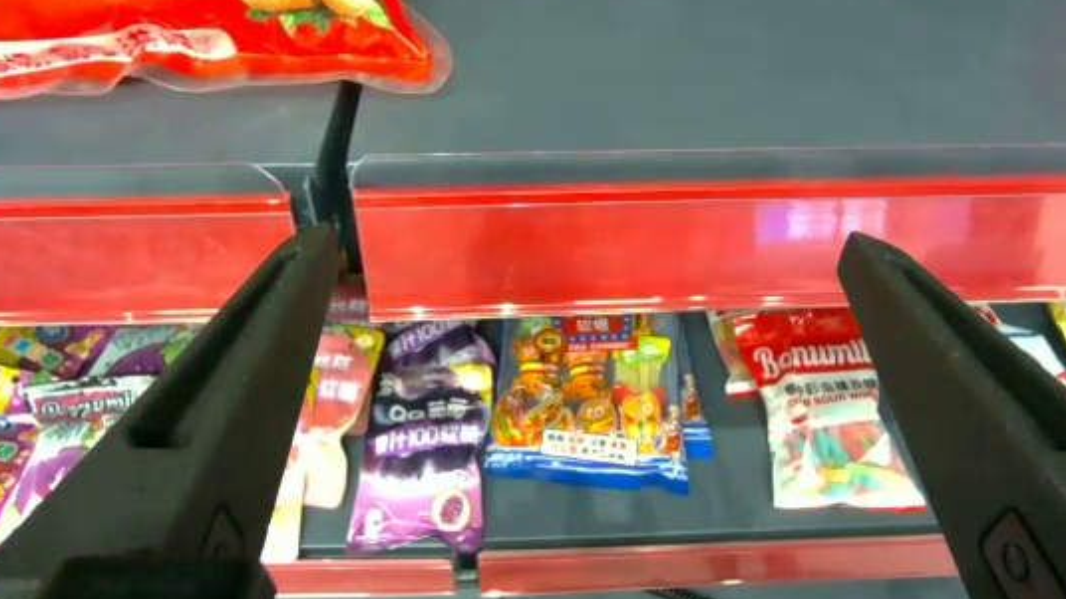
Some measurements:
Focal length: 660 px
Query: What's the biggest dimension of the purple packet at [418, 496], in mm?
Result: 132 mm
